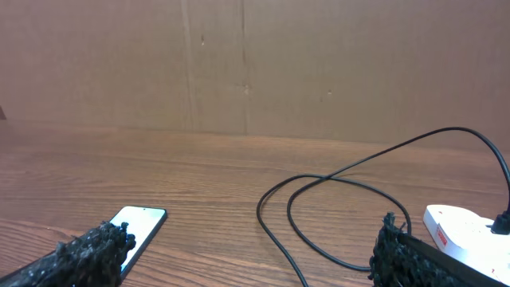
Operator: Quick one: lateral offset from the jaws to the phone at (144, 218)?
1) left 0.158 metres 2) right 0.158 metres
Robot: 1
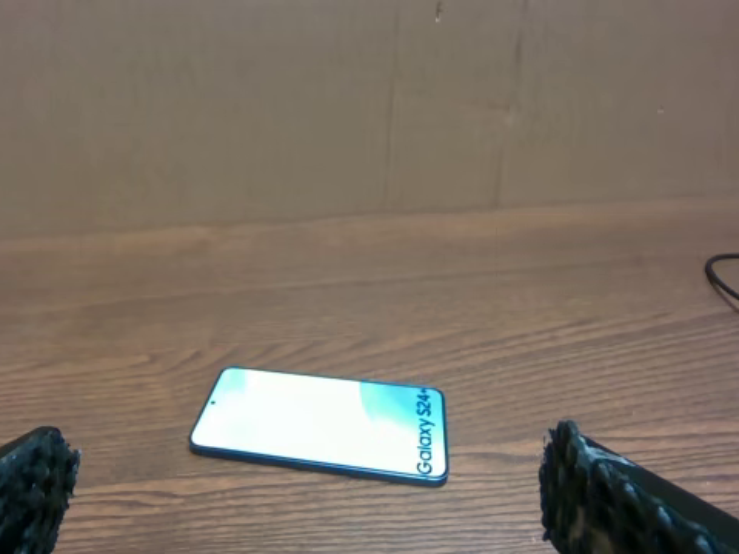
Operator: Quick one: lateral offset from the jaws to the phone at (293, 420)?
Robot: Left 0.013 metres
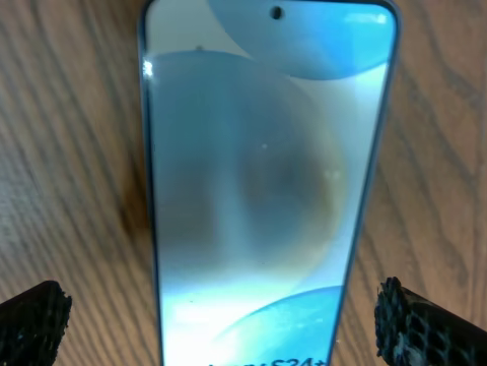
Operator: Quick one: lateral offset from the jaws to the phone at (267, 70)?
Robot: Right 0.013 metres
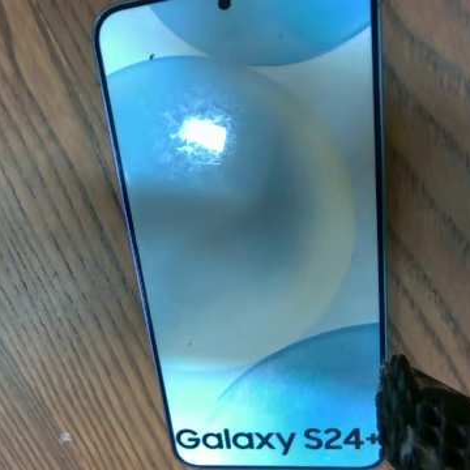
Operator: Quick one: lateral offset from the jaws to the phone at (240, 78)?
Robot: Right 0.015 metres
